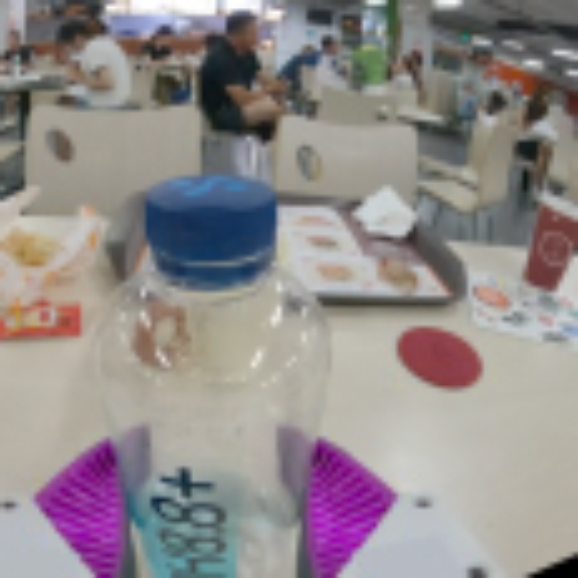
Question: Find the depth of the red coaster seen at (x=439, y=354). Answer in a sentence.
Answer: The estimated depth of the red coaster seen at (x=439, y=354) from the camera is 41 centimetres.

Question: Pick the nearer of the surface at (x=424, y=27) and the surface at (x=258, y=82). Answer in a sentence.
Answer: Of the surface at (x=424, y=27) and the surface at (x=258, y=82), the lower depth value goes to the surface at (x=258, y=82).

Question: What is the true 3D distance from the surface at (x=173, y=17) to the surface at (x=510, y=454)? Answer in a sentence.
Answer: The distance from the surface at (x=173, y=17) to the surface at (x=510, y=454) is 810 centimetres.

Question: What is the depth value of the surface at (x=47, y=253)? Answer in a sentence.
Answer: The surface at (x=47, y=253) lies at roughly 40 centimetres from the camera.

Question: What's the distance to the surface at (x=545, y=113) from the camera position? Answer in a sentence.
Answer: Along the camera's viewing axis, the surface at (x=545, y=113) is 397 centimetres out.

